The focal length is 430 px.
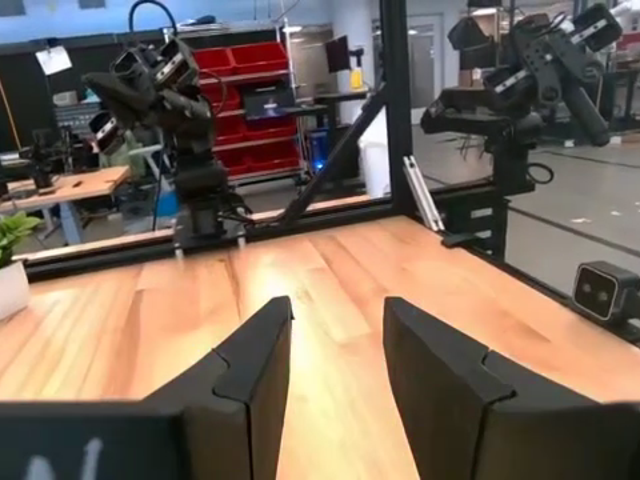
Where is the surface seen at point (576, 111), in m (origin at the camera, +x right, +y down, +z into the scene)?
(0.420, -0.211, 0.725)

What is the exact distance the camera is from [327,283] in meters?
0.576

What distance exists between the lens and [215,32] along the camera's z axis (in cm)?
427.2

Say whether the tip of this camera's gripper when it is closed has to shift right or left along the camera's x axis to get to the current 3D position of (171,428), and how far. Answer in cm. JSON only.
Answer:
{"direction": "left", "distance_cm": 1.7}

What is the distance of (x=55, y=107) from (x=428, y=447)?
14.930 ft

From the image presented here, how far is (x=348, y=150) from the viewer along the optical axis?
30.12 inches

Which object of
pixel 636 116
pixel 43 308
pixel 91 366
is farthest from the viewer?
pixel 636 116

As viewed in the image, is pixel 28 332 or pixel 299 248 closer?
pixel 28 332

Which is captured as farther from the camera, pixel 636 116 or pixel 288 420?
pixel 636 116

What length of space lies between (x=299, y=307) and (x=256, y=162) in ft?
13.421

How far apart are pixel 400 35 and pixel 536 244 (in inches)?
89.63

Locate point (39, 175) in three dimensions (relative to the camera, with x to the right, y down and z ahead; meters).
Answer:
(-1.313, -0.303, 1.943)

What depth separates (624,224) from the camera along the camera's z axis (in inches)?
110.86

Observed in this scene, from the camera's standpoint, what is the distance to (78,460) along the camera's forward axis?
3.5 centimetres

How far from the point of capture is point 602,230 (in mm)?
2756

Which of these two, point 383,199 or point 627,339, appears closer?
point 627,339

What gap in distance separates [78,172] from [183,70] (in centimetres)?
207.6

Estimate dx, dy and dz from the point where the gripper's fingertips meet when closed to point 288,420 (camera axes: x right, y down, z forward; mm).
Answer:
(-30, 125, 233)

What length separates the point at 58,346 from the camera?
1.595 feet

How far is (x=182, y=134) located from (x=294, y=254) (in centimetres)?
25.0

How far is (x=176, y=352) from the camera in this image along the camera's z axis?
0.451 m

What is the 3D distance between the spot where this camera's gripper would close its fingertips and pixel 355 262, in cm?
52.9

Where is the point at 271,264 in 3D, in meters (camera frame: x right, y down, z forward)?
(-0.075, 0.038, 0.656)

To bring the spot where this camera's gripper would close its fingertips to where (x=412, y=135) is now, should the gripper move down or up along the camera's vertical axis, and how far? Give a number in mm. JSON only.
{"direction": "up", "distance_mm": 206}

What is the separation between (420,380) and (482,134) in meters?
0.865

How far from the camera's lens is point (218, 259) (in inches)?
27.45

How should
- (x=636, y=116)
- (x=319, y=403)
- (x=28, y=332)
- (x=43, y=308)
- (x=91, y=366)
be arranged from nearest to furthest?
(x=319, y=403) → (x=91, y=366) → (x=28, y=332) → (x=43, y=308) → (x=636, y=116)
